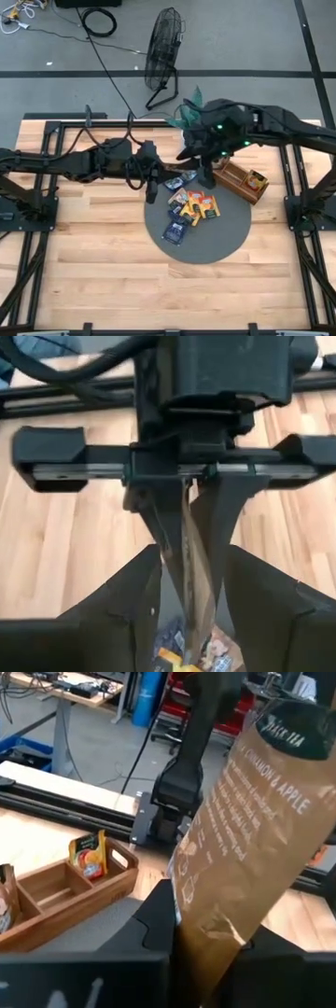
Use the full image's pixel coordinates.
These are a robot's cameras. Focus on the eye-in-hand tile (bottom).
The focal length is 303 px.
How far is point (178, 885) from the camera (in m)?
0.088
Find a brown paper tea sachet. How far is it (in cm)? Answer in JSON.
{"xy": [263, 831], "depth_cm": 6.3}
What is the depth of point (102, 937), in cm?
40.5
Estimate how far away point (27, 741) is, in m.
2.371
